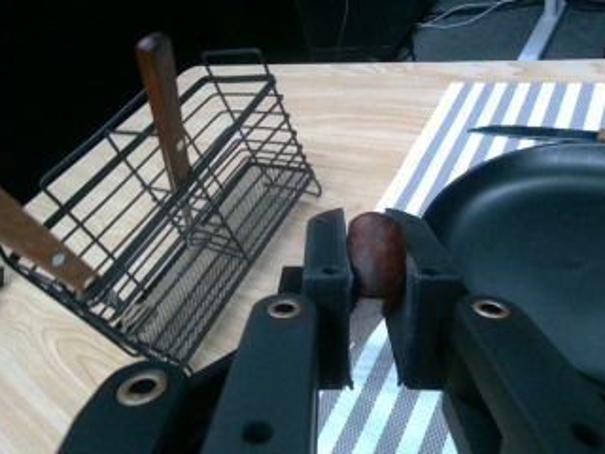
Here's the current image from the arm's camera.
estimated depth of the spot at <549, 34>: 146.0 cm
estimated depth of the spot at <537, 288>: 25.6 cm
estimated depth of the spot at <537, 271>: 26.3 cm
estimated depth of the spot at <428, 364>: 8.1 cm
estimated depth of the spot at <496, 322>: 6.5 cm
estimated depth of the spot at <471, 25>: 175.7 cm
